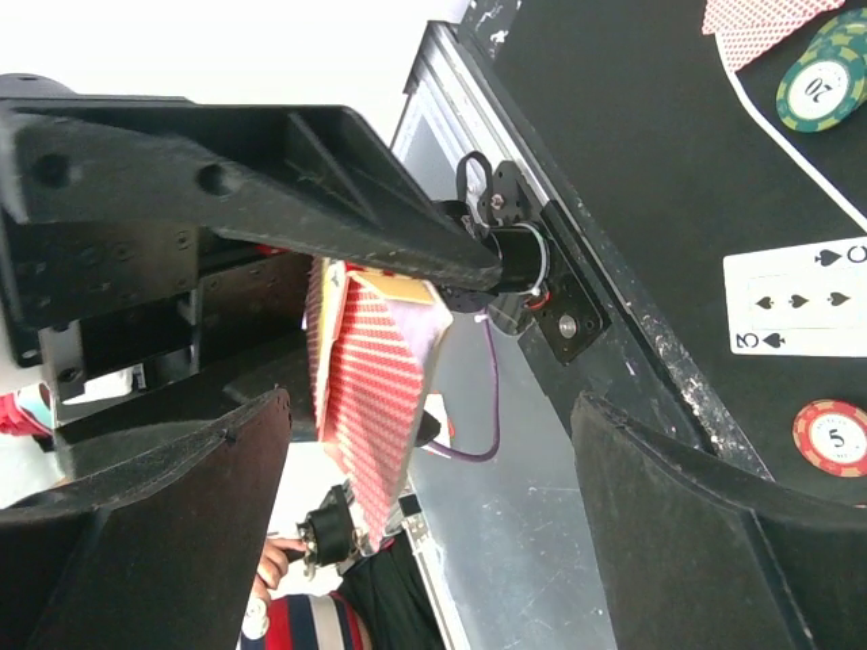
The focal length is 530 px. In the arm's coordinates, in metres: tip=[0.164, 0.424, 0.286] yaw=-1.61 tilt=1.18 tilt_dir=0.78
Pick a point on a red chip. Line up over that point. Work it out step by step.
Red chip: pixel (829, 429)
Where the gripper would land: (428, 401)
Gap right in the image ~ -0.008 m (measured in the arm's xy plane; from this camera angle, the point appears right of the landing spot)
Gap up in the image ~ -0.059 m
Image right, in the arm's axes = (cos(yaw), sin(yaw)) = (cos(-1.61), sin(-1.61)) = (-0.039, -0.999)
Image up, in the arm's axes = (-sin(yaw), cos(yaw)) = (0.999, -0.039)
Move = gap right * image right + gap up * image up = -0.008 * (-0.039, -0.999) + (-0.059) * (0.999, -0.039) = (-0.059, 0.010) m
Target = tip + move = (0.164, 0.424) + (-0.059, 0.010) = (0.105, 0.434) m
Distance to move = sqrt((-0.059)**2 + 0.010**2) = 0.060 m
Lined up before the move (within 0.02 m)? 0.060 >= 0.02, so no
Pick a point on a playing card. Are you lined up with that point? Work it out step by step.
Playing card: pixel (795, 301)
Where the gripper would land: (428, 401)
Gap right in the image ~ -0.038 m (measured in the arm's xy plane; from this camera angle, the point appears right of the landing spot)
Gap up in the image ~ 0.008 m
Image right, in the arm's axes = (cos(yaw), sin(yaw)) = (cos(-1.61), sin(-1.61)) = (-0.039, -0.999)
Image up, in the arm's axes = (-sin(yaw), cos(yaw)) = (0.999, -0.039)
Move = gap right * image right + gap up * image up = -0.038 * (-0.039, -0.999) + 0.008 * (0.999, -0.039) = (0.009, 0.038) m
Target = tip + move = (0.164, 0.424) + (0.009, 0.038) = (0.173, 0.462) m
Distance to move = sqrt(0.009**2 + 0.038**2) = 0.039 m
Lined up (within 0.02 m)? 0.039 >= 0.02, so no
